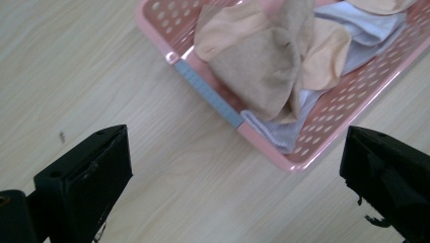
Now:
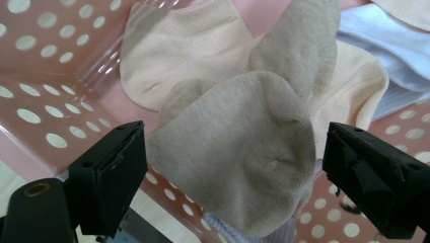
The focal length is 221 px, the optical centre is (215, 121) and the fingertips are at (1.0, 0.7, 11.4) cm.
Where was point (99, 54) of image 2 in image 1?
[184, 31]
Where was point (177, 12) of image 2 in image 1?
[227, 8]
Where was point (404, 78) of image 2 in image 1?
[363, 39]
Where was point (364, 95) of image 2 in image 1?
[338, 49]
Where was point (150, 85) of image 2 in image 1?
[209, 48]
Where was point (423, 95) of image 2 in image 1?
[379, 50]
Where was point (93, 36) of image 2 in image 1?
[183, 20]
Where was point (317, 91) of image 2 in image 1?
[305, 40]
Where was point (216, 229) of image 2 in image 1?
[248, 122]
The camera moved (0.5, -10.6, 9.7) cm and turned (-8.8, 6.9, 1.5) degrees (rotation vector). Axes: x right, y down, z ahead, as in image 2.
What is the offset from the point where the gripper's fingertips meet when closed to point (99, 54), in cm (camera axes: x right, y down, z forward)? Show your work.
Same point in image 1: (184, 31)
Lens distortion: small
Without the rotation = (184, 31) rotated by (8.8, -6.9, -1.5) degrees = (149, -13)
Disparity in y = -13 - 54 = -67 px
Pixels from centre = -13 - 121 = -134 px
Depth = (focal length * move down - pixels from centre * move ahead) / disparity = (221 * (-10.6) - (-134) * 9.7) / (-67) = (-2342.6 - (-1299.8)) / (-67) = -1042.8 / (-67) = 15.6 cm
Right of the camera = (x - centre x) * depth / focal length = (99 - 215) * 15.6 / 221 = -8.2 cm
Down from the camera = (y - centre y) * depth / focal length = (54 - 121) * 15.6 / 221 = -4.7 cm
Offset = (right, down, depth) - fingertips = (-8.2, -4.7, 15.6) - (1.0, 0.7, 11.4) = (-9.2, -5.4, 4.2) cm
Between the fingers? no
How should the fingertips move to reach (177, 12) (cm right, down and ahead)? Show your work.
Same point in image 1: (227, 8)
Lens distortion: small
Without the rotation = (227, 8) rotated by (8.8, -6.9, -1.5) degrees = (196, -39)
Disparity in y = -39 - 12 = -51 px
Pixels from centre = -39 - 121 = -160 px
Depth = (focal length * move down - pixels from centre * move ahead) / disparity = (221 * (-10.6) - (-160) * 9.7) / (-51) = (-2342.6 - (-1552)) / (-51) = -790.6 / (-51) = 15.5 cm
Right of the camera = (x - centre x) * depth / focal length = (177 - 215) * 15.5 / 221 = -2.7 cm
Down from the camera = (y - centre y) * depth / focal length = (12 - 121) * 15.5 / 221 = -7.6 cm
Offset = (right, down, depth) - fingertips = (-2.7, -7.6, 15.5) - (1.0, 0.7, 11.4) = (-3.7, -8.3, 4.1) cm
Between the fingers? no
